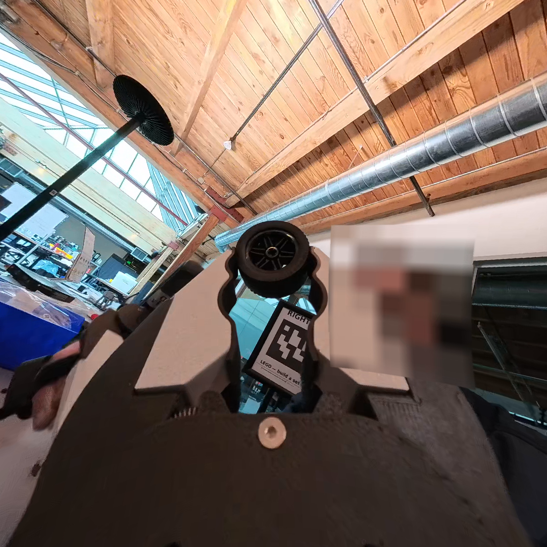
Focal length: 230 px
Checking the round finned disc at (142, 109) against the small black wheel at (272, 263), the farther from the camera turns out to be the round finned disc.
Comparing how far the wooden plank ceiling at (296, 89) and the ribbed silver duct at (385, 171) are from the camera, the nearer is the ribbed silver duct.
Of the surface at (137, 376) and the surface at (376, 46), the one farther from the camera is the surface at (376, 46).
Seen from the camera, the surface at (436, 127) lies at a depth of 1.46 m.
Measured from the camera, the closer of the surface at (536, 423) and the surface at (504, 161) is the surface at (504, 161).
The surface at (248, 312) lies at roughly 4.80 m from the camera.
